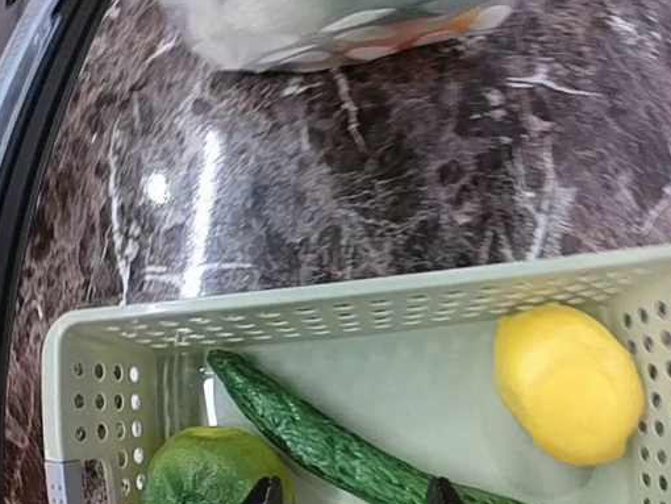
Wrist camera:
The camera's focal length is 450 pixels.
Should a rope on the lemon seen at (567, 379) be pulled rightwards to centre it in the frame?
(a) no
(b) yes
a

To place a caption next to the lemon outside the gap between the lemon and the gripper, should it sit to the left or right of the lemon?
(a) left
(b) right
b

